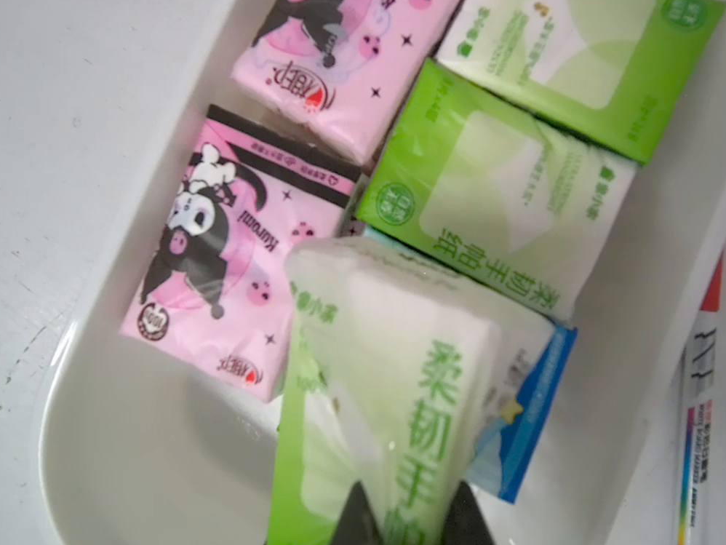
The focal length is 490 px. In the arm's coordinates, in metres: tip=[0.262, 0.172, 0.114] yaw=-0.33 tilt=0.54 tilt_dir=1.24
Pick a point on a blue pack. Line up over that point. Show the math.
Blue pack: at (531, 399)
Spot straight below the gripper: (399, 508)
Error right in the picture ≈ 0.040 m
Error up in the picture ≈ 0.007 m
Picture right, in the arm's axes = (cos(yaw), sin(yaw)) = (cos(-0.33), sin(-0.33)) = (0.946, -0.324)
Picture up, in the arm's axes = (-sin(yaw), cos(yaw)) = (0.324, 0.946)
Move = error right × picture right + error up × picture up = 0.040 × (0.946, -0.324) + 0.007 × (0.324, 0.946) = (0.040, -0.006) m
Target = tip + move = (0.262, 0.172) + (0.040, -0.006) = (0.302, 0.166) m
Distance to move = √(0.040² + (-0.006)²) = 0.040 m
Lined up already (within 0.02 m)? 0.040 ≥ 0.02, so no
